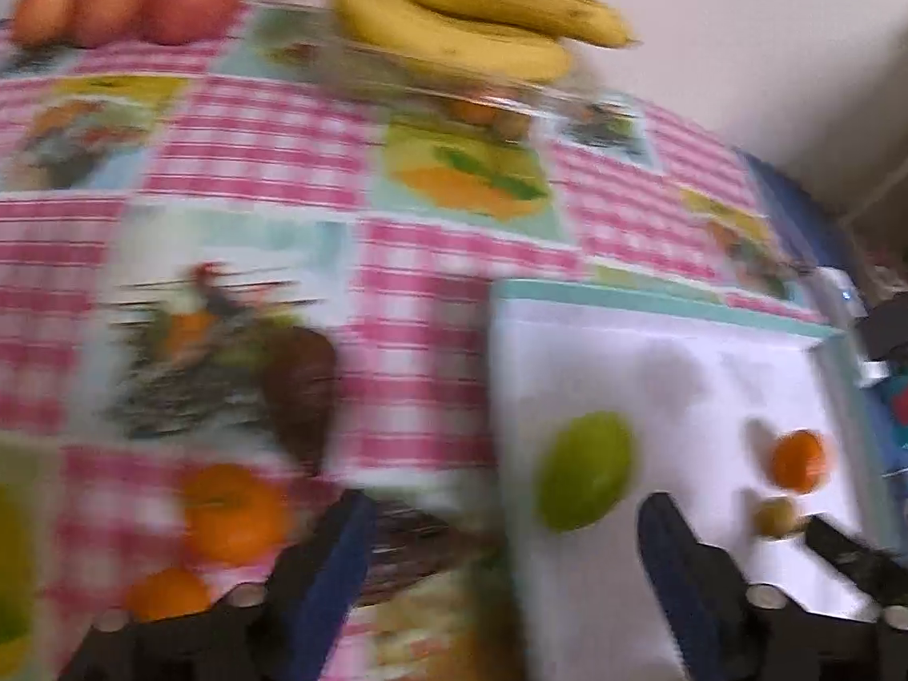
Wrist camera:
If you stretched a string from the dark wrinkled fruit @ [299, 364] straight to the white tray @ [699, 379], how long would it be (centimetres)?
21.6
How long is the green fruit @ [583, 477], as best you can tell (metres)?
0.052
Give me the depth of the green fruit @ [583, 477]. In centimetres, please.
17.9
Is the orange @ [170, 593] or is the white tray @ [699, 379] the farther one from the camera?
white tray
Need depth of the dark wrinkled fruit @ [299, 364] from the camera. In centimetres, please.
16.4
